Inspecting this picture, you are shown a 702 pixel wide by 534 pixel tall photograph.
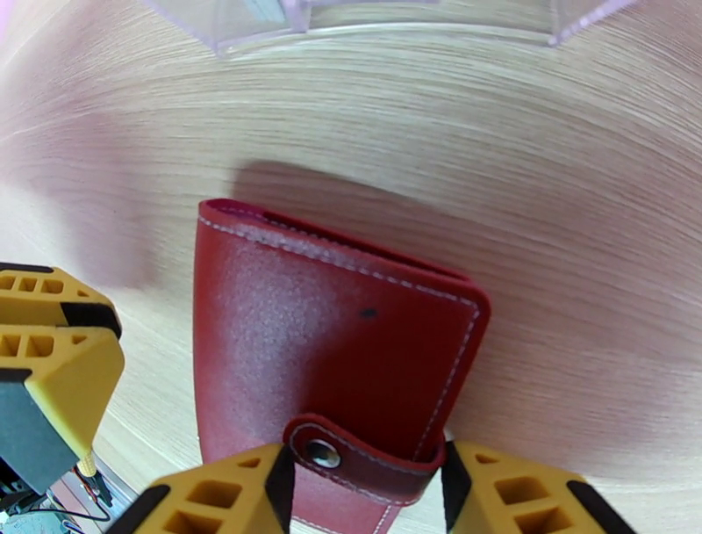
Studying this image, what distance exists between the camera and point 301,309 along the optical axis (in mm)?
81

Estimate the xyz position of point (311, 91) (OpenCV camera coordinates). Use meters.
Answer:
(-0.013, -0.046, 0.084)

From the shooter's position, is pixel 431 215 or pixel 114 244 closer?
pixel 431 215

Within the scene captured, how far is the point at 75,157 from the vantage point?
12.9cm

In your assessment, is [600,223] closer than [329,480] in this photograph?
Yes

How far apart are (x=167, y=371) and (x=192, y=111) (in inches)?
4.08

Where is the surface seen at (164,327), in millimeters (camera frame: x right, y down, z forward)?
(-78, 20, 128)

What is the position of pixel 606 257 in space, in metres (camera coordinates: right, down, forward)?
(0.056, -0.004, 0.071)

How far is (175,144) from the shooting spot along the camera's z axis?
0.103 meters

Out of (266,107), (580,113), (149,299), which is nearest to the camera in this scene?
(580,113)

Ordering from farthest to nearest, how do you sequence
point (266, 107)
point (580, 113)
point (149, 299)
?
point (149, 299) > point (266, 107) > point (580, 113)

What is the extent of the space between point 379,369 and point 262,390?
34 millimetres

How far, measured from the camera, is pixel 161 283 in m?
0.122

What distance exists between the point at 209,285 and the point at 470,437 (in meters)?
0.083

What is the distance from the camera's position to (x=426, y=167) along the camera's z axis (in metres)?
0.080

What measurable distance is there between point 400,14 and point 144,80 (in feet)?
0.314

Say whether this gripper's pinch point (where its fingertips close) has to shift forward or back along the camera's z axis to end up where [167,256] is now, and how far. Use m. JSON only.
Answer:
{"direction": "forward", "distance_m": 0.028}

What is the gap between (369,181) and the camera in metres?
0.086

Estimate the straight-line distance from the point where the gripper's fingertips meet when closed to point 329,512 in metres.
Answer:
0.032

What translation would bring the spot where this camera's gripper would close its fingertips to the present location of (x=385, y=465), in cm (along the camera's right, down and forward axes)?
(0.3, -0.4, -1.0)

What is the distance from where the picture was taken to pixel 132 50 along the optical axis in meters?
0.101

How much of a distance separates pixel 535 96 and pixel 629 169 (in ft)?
0.089

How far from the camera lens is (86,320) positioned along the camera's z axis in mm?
101

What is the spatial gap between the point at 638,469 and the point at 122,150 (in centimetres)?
21.7

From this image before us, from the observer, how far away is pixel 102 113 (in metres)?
0.115

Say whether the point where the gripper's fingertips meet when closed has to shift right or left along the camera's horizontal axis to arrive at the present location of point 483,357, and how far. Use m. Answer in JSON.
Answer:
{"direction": "right", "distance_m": 0.028}

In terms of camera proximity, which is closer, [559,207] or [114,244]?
[559,207]
